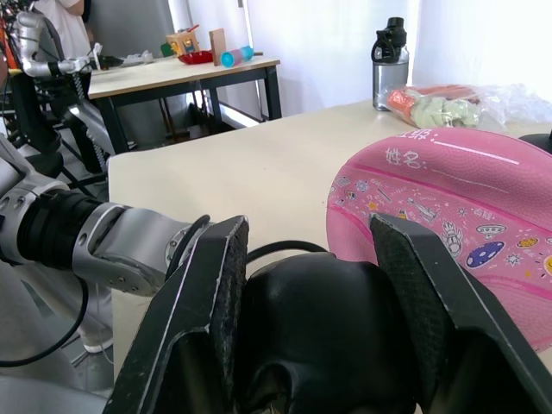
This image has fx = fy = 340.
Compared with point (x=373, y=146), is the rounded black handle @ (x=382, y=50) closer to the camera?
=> Nope.
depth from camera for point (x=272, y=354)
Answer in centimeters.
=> 6.5 cm.
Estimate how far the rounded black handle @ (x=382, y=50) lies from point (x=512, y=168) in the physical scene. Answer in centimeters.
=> 64.8 cm.
